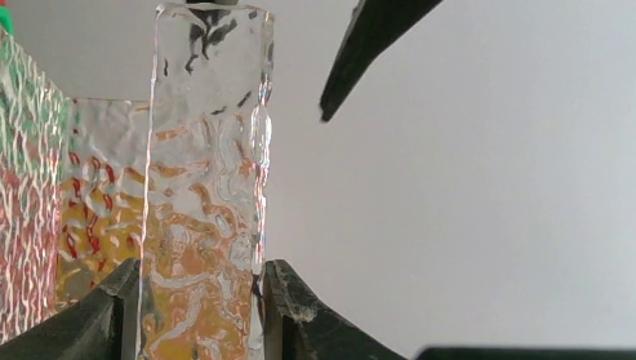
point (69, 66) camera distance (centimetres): 61.7
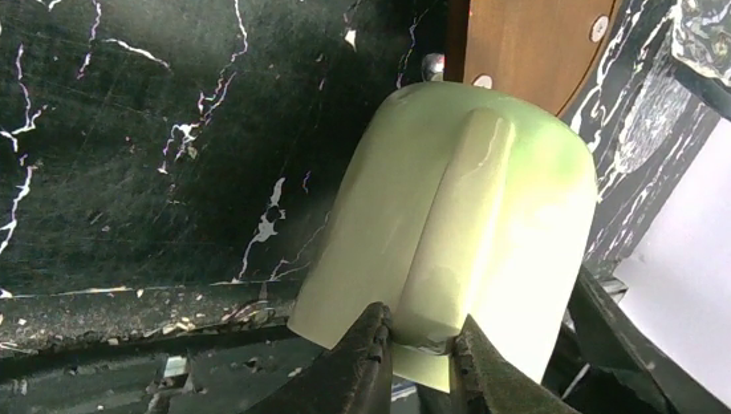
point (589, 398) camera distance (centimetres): 25.7
